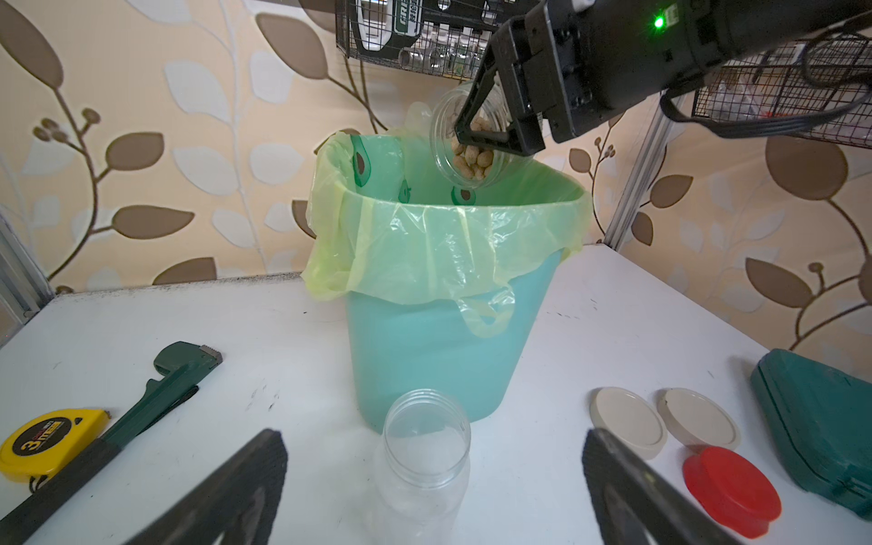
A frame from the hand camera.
> How far off is the mint-green bin at (438, 354) from the hand's fingertips? Roughly is fine.
17 centimeters
